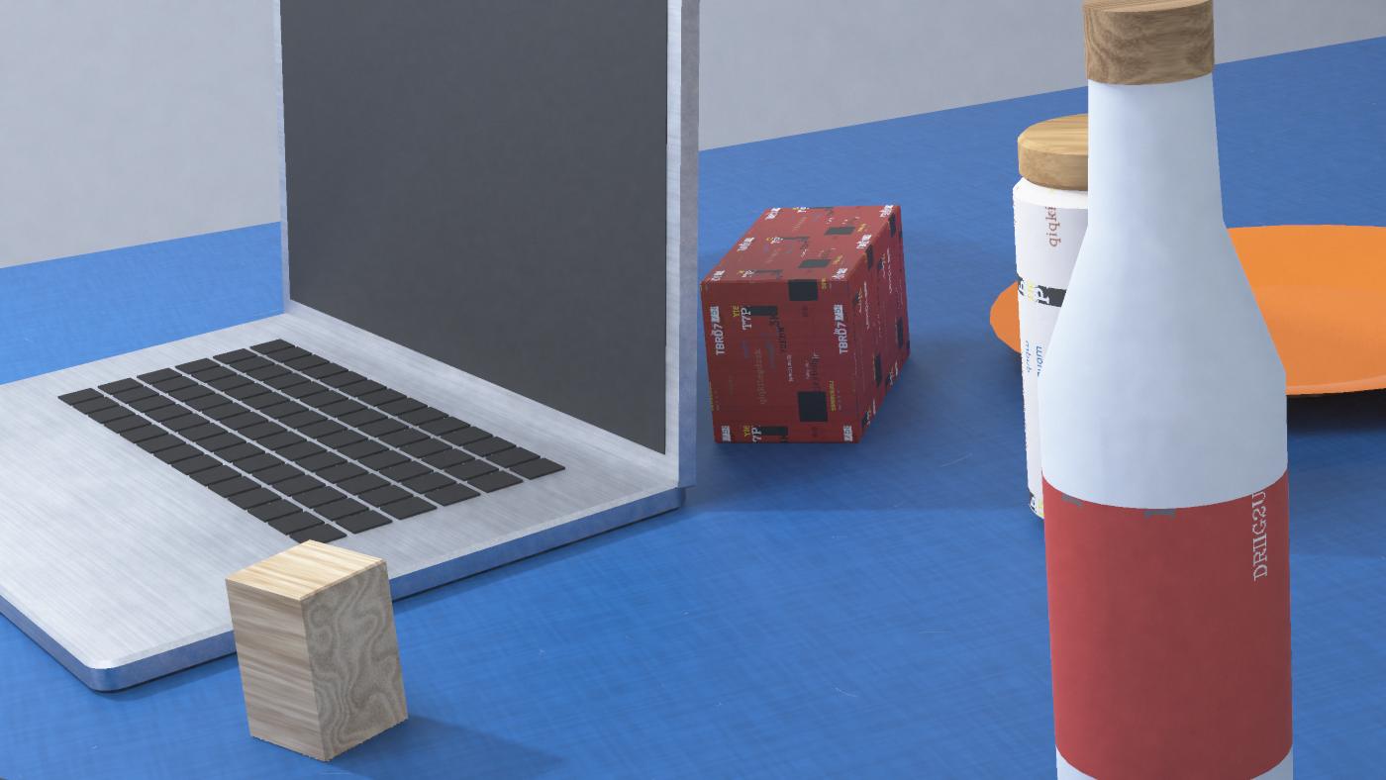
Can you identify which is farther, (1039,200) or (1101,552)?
(1039,200)

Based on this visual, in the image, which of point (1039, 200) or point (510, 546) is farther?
point (510, 546)

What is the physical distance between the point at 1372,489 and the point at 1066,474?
33.5 centimetres

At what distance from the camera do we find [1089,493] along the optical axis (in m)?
0.587

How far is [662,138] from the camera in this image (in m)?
0.905

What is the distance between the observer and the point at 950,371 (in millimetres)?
1063

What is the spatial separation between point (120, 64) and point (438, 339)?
2648 millimetres

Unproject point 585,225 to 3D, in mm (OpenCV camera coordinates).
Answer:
(-42, -65, 959)

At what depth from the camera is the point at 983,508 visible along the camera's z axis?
90.5cm

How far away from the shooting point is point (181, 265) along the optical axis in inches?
54.04

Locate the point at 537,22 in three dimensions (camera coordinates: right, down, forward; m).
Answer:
(-0.062, -0.146, 0.969)

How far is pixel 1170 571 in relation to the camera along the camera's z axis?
584mm

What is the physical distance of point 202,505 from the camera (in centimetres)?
95.2

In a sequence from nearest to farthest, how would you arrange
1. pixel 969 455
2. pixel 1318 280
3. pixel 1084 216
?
pixel 1084 216
pixel 969 455
pixel 1318 280

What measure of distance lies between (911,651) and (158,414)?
418mm

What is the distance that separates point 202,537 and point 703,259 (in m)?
0.428

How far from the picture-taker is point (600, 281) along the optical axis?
3.133 ft
